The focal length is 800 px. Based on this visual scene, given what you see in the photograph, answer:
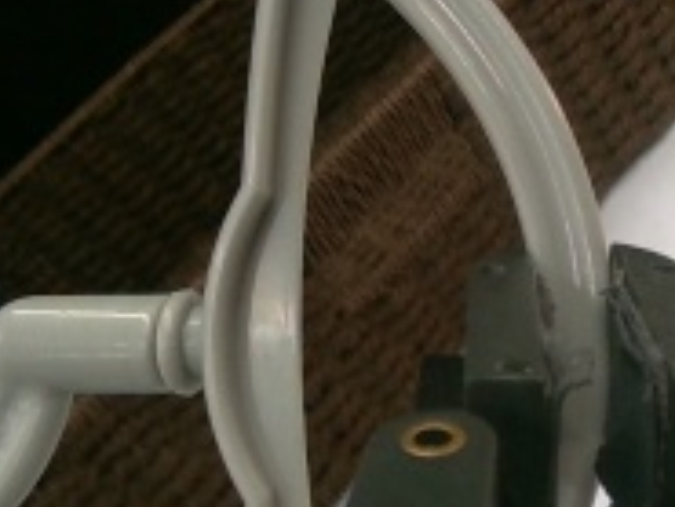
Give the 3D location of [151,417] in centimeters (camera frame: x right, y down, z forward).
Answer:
(-6.3, 5.7, 29.5)

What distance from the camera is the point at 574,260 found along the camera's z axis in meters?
0.10

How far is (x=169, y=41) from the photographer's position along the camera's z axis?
0.52 m

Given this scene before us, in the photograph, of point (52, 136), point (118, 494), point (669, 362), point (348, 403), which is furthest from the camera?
point (52, 136)

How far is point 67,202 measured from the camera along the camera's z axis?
524 mm

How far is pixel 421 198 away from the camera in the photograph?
1.044ft

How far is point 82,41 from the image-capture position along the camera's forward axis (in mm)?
758

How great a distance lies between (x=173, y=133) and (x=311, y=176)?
0.26 m

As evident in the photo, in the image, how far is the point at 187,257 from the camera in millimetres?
567

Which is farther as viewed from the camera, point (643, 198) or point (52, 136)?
point (52, 136)

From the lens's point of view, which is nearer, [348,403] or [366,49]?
[348,403]

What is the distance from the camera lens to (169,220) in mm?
555

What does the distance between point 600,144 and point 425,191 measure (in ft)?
0.31

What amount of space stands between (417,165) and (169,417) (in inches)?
5.12

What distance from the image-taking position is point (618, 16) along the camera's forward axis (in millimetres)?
334

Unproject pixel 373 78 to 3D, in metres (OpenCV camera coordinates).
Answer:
(0.028, -0.124, 0.571)

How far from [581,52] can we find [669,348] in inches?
11.17
